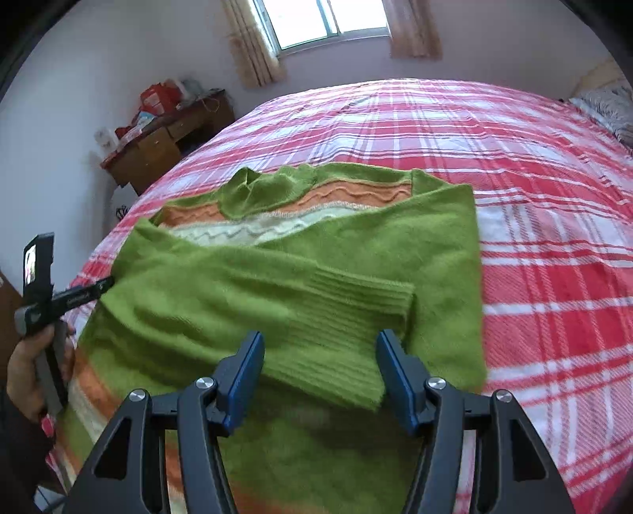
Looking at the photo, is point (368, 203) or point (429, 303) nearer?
point (429, 303)

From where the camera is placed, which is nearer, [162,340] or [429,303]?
[429,303]

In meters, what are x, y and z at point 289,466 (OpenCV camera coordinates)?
(-0.013, 0.091, 0.086)

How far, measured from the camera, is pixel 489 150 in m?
0.224

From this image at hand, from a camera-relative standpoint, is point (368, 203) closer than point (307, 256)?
No

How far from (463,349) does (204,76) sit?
254.6cm

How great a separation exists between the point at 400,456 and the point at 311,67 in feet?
6.928

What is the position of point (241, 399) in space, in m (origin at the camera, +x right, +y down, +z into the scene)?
(-0.028, 0.046, 0.076)

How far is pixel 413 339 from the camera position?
10.7cm

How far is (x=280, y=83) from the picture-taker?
1.530 metres

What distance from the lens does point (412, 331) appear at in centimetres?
11.1

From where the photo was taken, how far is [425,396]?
69 millimetres

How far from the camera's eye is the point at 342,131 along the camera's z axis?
0.348 m

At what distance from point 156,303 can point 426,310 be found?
0.194 m

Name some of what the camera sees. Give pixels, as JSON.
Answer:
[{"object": "bed", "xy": [554, 245]}]

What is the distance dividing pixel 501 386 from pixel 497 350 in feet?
0.068

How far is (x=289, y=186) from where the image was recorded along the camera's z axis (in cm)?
24.6

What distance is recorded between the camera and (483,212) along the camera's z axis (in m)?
0.165
